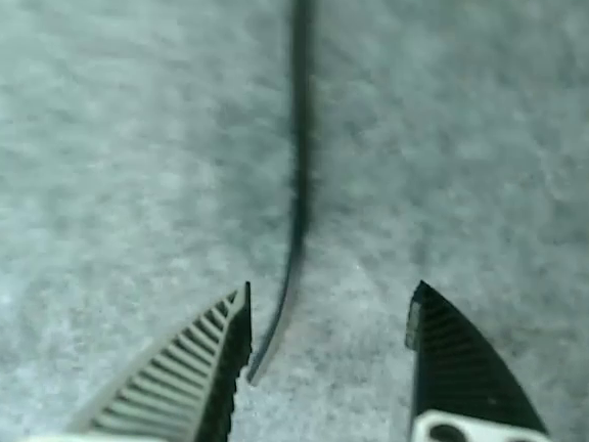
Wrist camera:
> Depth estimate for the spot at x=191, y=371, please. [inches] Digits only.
3.6
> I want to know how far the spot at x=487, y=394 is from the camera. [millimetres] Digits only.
85
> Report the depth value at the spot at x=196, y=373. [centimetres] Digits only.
9.1
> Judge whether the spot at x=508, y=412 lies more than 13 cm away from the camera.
No
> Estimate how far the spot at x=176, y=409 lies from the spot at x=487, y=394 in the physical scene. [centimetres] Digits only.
5.6
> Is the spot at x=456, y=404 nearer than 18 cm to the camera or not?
Yes
